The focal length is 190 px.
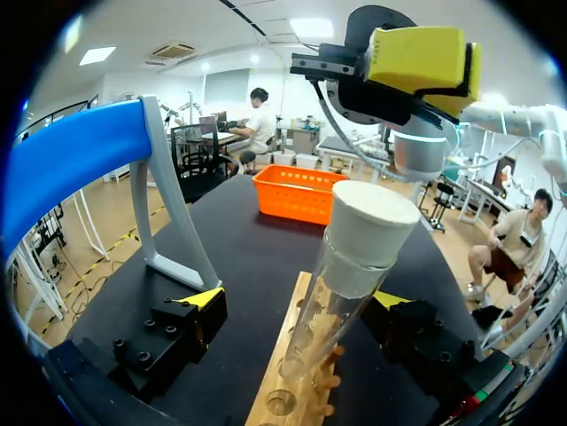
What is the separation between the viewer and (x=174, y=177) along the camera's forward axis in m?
0.17

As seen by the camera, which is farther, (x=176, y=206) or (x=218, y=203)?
(x=218, y=203)

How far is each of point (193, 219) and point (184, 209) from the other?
244 mm

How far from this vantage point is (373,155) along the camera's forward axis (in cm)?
158.4

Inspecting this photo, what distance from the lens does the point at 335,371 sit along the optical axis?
0.17m

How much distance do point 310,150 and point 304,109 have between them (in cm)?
176.5

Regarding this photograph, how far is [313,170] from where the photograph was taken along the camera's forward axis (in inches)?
20.28

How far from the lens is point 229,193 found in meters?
0.55

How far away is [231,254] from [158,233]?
0.636 ft

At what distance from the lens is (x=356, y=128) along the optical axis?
442.9 cm

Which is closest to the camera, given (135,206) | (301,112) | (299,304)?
(299,304)

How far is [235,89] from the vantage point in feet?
14.58

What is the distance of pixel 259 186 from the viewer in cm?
41.4

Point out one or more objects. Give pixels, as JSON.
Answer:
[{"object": "test tube", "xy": [332, 303]}]

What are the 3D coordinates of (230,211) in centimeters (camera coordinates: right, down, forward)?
(-15.4, -2.5, 45.4)

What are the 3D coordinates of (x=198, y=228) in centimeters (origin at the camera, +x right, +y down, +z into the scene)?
(-20.9, 1.5, 38.0)

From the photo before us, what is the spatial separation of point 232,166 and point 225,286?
4.574 feet

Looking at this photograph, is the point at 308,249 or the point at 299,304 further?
the point at 308,249
